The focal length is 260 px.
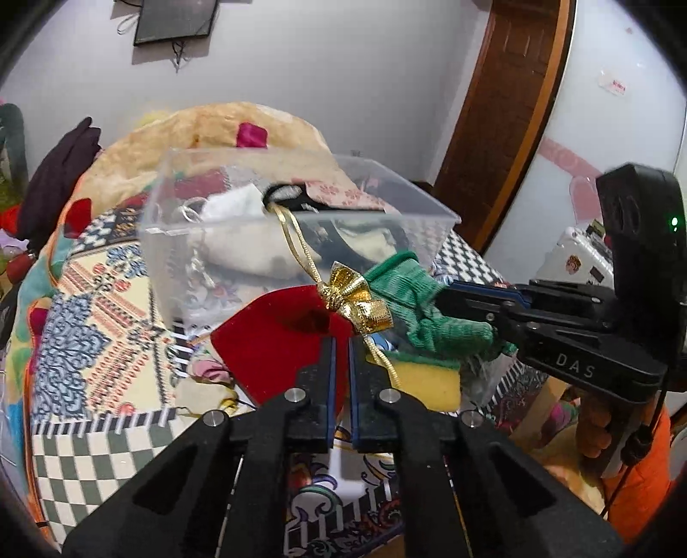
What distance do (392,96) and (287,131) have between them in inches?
51.06

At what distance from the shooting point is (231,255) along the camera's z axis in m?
0.143

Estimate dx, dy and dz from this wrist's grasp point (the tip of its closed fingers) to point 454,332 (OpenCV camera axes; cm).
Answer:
(6.4, -0.3, 1.1)

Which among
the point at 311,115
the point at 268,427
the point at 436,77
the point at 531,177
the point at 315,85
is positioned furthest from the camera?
the point at 436,77

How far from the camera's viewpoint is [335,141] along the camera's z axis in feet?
5.165

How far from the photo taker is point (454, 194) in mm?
2022

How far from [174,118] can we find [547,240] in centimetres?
146.9

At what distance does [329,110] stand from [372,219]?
1567mm

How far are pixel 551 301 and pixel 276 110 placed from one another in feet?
2.656

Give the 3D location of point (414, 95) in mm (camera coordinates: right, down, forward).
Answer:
(520, -1332, 1551)

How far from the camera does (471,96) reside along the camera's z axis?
158.6 centimetres

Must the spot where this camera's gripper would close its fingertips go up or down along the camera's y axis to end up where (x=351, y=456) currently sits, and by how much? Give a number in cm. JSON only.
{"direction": "down", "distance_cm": 6.2}

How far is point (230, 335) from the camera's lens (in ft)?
0.425

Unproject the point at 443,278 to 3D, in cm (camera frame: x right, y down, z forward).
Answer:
(11.2, 0.2, 28.4)

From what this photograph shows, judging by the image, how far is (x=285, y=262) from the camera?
16.9 centimetres

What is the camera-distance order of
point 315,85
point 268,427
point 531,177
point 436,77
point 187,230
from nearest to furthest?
1. point 268,427
2. point 187,230
3. point 531,177
4. point 315,85
5. point 436,77

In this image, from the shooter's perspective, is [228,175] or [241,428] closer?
[241,428]

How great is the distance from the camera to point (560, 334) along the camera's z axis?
8.7 centimetres

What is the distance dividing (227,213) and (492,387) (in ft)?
0.810

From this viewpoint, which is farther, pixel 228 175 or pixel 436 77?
pixel 436 77

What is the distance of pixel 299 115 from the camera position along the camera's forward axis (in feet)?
4.379

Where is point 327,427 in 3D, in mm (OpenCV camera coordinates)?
(-5, 44, 69)

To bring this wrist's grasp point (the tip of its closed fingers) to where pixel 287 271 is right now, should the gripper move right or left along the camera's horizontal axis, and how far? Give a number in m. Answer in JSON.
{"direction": "left", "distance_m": 0.038}

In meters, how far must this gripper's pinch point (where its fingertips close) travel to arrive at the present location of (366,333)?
0.015

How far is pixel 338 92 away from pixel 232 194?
4.997 ft

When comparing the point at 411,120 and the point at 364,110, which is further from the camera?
the point at 411,120

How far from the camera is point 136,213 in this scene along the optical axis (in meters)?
0.238
